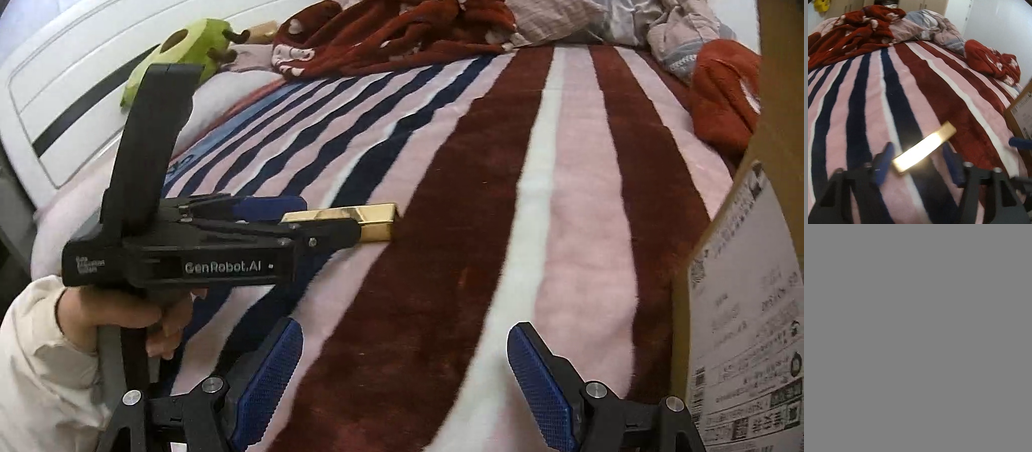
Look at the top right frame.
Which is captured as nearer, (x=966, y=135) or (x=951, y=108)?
(x=966, y=135)

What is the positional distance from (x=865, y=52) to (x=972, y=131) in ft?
1.546

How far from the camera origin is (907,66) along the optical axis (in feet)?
0.896

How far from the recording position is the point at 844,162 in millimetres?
91

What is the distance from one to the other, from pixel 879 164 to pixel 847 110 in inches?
4.62

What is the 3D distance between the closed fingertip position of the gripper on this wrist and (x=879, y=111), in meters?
0.076

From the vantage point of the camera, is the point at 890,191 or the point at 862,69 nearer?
the point at 890,191

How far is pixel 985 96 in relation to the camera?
0.766ft

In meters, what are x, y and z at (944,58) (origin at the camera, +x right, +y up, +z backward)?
(0.105, 0.232, -0.403)

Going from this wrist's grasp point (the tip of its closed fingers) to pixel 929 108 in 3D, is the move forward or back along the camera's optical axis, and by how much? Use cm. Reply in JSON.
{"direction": "forward", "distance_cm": 4.3}

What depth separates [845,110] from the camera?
0.470ft

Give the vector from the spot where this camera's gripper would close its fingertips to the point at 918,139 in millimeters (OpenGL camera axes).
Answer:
(1, 6, -3)

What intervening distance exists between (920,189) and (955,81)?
24.7 cm

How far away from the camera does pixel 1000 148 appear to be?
139 mm

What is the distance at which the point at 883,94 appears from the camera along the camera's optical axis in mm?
178

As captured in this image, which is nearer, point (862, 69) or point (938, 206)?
point (938, 206)

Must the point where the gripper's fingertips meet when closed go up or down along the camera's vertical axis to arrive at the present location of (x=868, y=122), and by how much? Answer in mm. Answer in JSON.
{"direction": "up", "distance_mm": 27}

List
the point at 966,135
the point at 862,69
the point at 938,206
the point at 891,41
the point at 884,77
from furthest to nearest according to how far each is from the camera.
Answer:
the point at 891,41 → the point at 862,69 → the point at 884,77 → the point at 966,135 → the point at 938,206

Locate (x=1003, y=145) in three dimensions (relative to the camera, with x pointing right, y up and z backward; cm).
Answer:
(15.4, -5.9, -14.3)

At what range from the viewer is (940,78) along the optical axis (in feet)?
0.816

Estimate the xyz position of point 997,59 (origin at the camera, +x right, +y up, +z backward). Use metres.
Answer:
(0.365, 0.250, -0.350)

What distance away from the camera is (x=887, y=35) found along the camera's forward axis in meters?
0.415

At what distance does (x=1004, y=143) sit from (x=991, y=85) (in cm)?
22.7

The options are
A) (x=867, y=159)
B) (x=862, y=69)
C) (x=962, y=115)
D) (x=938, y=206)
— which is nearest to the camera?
(x=938, y=206)

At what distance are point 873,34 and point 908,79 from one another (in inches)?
15.88

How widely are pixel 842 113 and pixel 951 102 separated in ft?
0.625

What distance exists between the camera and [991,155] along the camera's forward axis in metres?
0.129
